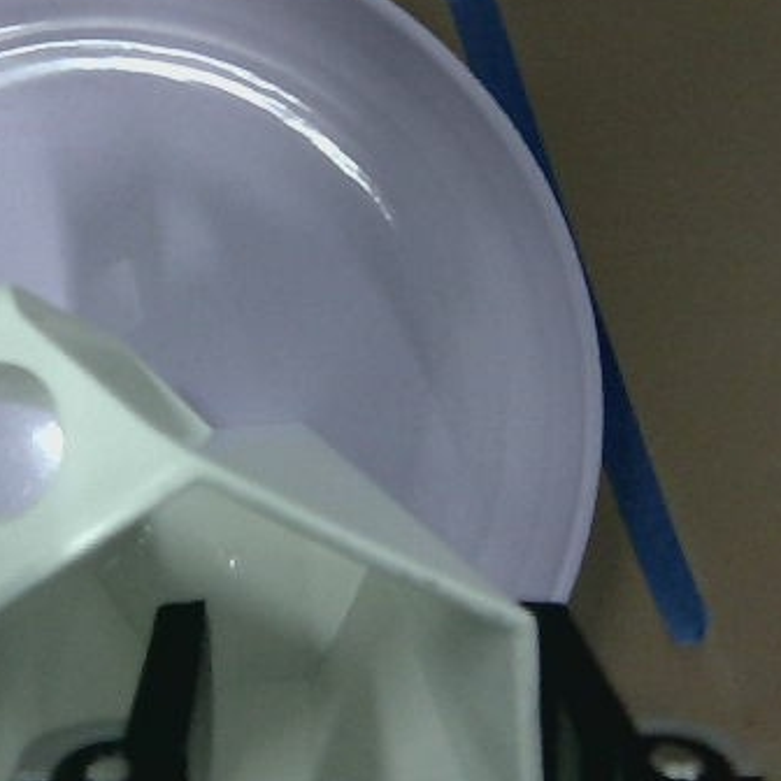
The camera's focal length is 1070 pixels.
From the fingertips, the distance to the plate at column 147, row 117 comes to 4.6in.
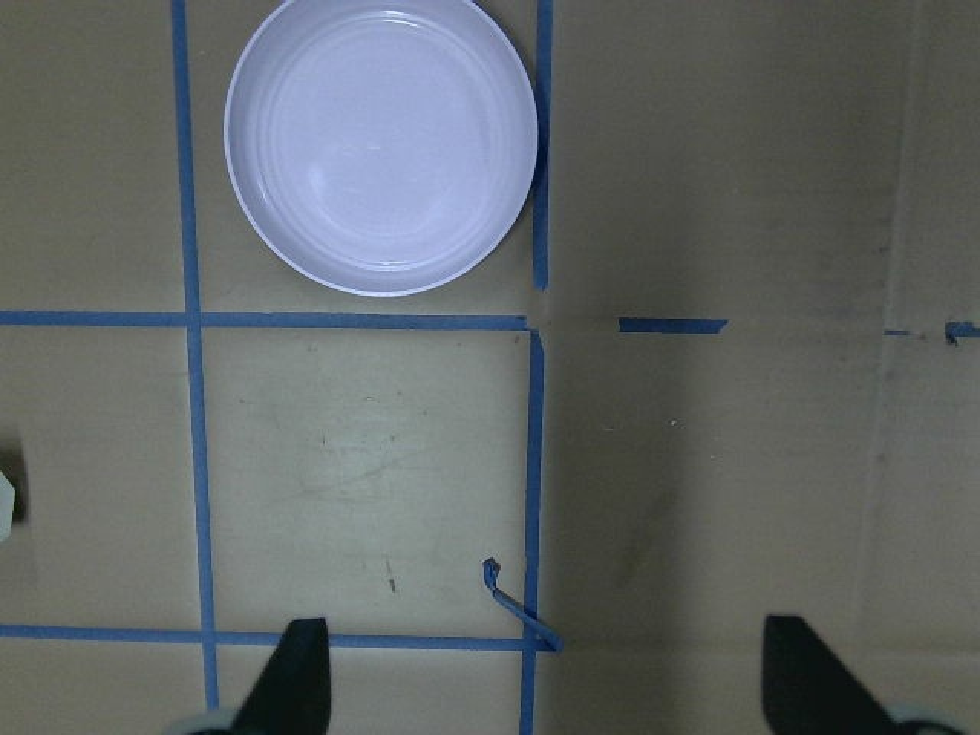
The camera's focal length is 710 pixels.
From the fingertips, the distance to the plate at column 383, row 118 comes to 15.2in.
